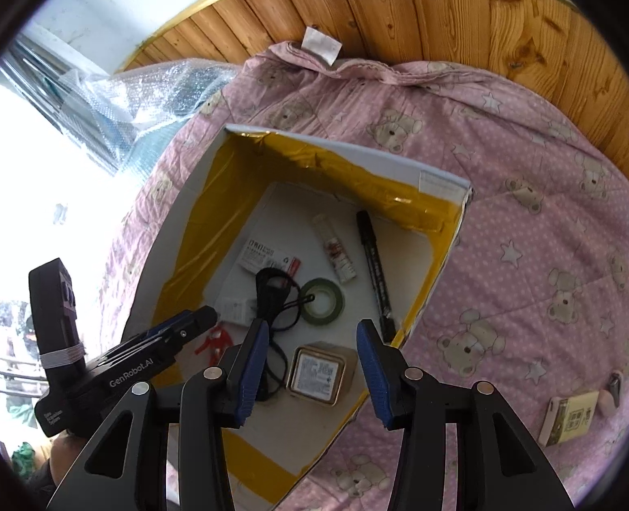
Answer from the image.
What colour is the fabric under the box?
The fabric is pink.
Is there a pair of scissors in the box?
Yes, there is a pair of scissors in the box.
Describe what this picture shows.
A gripper's jaws reach toward an open box of small items, including scissors, a marker and a roll of tape, resting on patterned fabric, with a second gripper to the left.
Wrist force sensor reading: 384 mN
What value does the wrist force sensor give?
384 mN
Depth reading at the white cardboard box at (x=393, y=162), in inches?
The estimated depth of the white cardboard box at (x=393, y=162) from the camera is 5.8 in.
